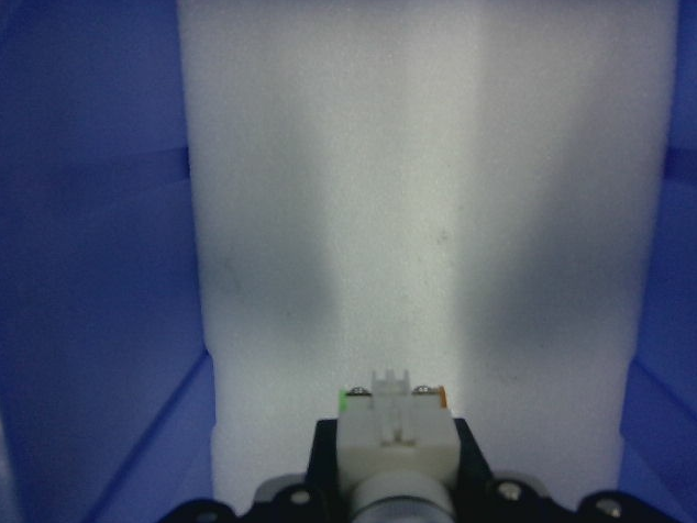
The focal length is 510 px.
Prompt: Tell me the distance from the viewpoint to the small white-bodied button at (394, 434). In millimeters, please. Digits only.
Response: 124

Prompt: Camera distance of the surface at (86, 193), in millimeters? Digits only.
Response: 140

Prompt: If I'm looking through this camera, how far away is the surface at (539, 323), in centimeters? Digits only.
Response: 21.6

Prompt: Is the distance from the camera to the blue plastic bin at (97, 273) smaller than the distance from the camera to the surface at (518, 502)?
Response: nope

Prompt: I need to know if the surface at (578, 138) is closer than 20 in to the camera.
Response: yep

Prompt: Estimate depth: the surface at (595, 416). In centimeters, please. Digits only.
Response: 22.6

